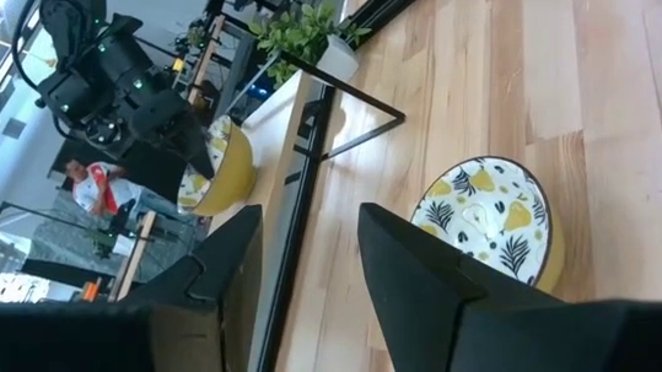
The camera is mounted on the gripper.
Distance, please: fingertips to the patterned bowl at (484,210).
26.9 centimetres.
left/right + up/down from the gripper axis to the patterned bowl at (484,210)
15.9 centimetres right; 9.8 centimetres down.
